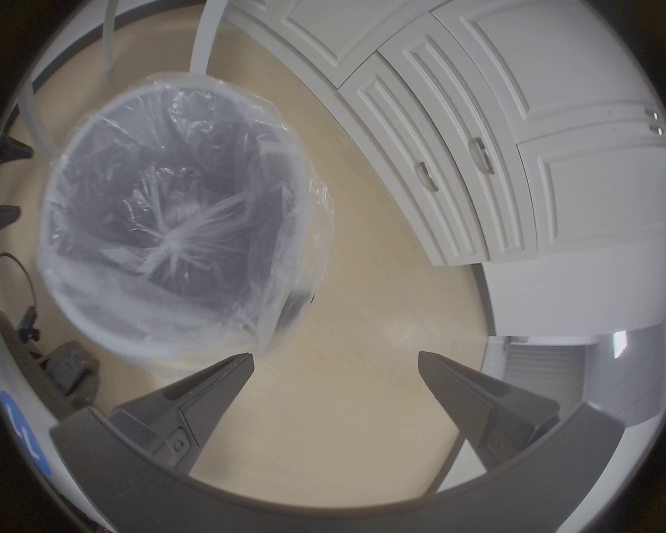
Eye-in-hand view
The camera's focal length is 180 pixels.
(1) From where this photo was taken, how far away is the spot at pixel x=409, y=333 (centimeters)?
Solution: Approximately 62.6 centimeters
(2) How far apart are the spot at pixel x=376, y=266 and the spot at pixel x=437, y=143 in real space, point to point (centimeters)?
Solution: Approximately 41.4 centimeters
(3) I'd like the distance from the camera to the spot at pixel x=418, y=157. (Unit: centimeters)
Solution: Approximately 47.4 centimeters
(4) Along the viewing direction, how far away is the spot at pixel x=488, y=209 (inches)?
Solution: Approximately 17.2 inches
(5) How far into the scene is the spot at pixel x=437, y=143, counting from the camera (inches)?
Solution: Approximately 16.1 inches
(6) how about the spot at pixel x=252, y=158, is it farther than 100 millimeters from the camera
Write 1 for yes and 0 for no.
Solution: 1
